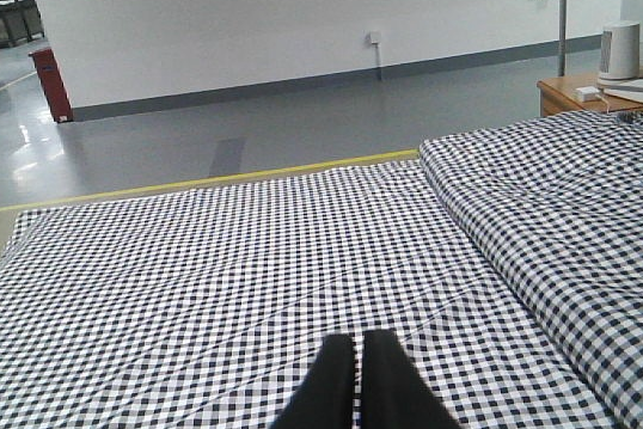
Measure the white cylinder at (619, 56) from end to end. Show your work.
Actual size ≈ 17.8 cm
Edge pixels: (619, 22), (619, 79)
Apparent size = 79 - 22 = 57 px
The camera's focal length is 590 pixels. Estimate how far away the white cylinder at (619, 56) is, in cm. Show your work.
Depth = focal length * actual size / apparent size = 590 * 17.8 / 57 = 184.2 cm
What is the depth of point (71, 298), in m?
1.10
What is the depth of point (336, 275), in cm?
105.5
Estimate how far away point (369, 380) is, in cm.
9.8
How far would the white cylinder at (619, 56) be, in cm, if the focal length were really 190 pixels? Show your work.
Depth = focal length * actual size / apparent size = 190 * 17.8 / 57 = 59.3 cm
